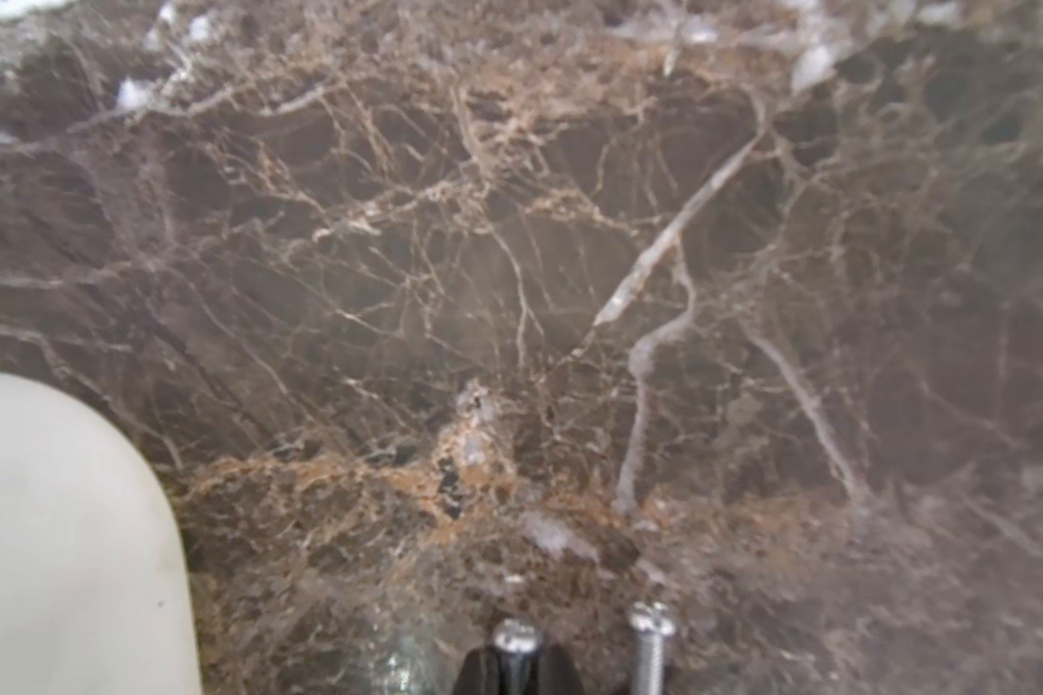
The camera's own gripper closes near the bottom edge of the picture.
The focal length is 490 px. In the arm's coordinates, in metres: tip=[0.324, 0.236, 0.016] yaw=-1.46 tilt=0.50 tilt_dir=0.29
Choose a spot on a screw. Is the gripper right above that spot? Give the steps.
Screw: pixel (652, 621)
Where the gripper would land: (512, 680)
Error right in the picture ≈ 0.027 m
Error up in the picture ≈ 0.010 m
Picture right, in the arm's axes = (cos(yaw), sin(yaw)) = (cos(-1.46), sin(-1.46)) = (0.111, -0.994)
Picture up, in the arm's axes = (-sin(yaw), cos(yaw)) = (0.994, 0.111)
Move = error right * picture right + error up * picture up = 0.027 * (0.111, -0.994) + 0.010 * (0.994, 0.111) = (0.013, -0.026) m
New position = tip + move = (0.324, 0.236) + (0.013, -0.026) = (0.337, 0.210) m
Distance to move = sqrt(0.013^2 + (-0.026)^2) = 0.029 m
Lined up (within 0.02 m)? 0.029 >= 0.02, so no
